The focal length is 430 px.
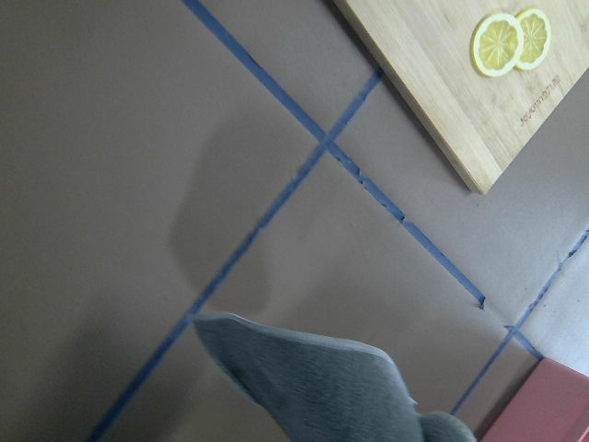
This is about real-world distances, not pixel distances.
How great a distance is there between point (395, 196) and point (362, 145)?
0.07 metres

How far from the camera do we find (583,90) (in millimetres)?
516

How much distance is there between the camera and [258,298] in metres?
0.42

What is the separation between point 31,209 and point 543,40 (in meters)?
0.51

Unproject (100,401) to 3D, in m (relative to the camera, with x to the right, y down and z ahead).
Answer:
(-0.174, 0.159, 0.383)

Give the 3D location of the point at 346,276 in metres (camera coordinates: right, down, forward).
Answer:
(0.055, 0.056, 0.454)

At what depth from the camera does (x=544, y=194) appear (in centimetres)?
53.9

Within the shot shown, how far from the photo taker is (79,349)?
364 mm

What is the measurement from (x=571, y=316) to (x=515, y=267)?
0.544 ft

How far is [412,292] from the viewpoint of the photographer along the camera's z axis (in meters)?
0.50

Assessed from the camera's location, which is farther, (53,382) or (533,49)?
(533,49)

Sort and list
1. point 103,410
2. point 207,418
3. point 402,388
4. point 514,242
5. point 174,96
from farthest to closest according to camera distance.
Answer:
point 514,242
point 207,418
point 103,410
point 174,96
point 402,388

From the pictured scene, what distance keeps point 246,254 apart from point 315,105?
0.15m

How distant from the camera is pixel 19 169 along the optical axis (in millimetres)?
313

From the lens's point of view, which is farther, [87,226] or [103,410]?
[103,410]

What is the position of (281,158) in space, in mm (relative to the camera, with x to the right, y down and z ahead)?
(-13, -59, 390)

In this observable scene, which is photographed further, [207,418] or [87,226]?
[207,418]

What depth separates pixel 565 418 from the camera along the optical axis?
0.56 m

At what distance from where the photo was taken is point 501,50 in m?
0.43

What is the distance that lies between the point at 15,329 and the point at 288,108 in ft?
0.95

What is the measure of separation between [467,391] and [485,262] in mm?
188

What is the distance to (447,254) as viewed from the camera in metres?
0.50

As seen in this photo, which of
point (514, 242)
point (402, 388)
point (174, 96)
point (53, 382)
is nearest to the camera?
point (402, 388)
